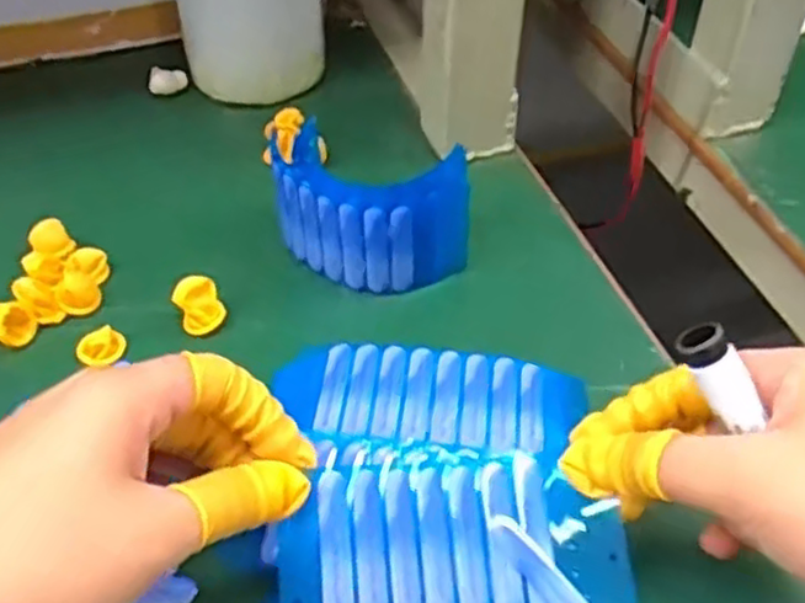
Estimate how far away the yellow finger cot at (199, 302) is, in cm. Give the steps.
Opposite edges: (186, 276), (210, 333)
True span ≈ 2.9 cm
Apparent span = sqrt((210 - 186)^2 + (333 - 276)^2) = 62 px
Focal length ≈ 860 px
Distance = focal length * true span / apparent span = 860 * 2.9 / 62 = 40.2 cm
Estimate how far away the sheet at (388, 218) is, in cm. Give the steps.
Opposite edges: (275, 198), (469, 198)
True span ≈ 9.4 cm
Apparent span = 469 - 275 = 194 px
Distance = focal length * true span / apparent span = 860 * 9.4 / 194 = 41.7 cm
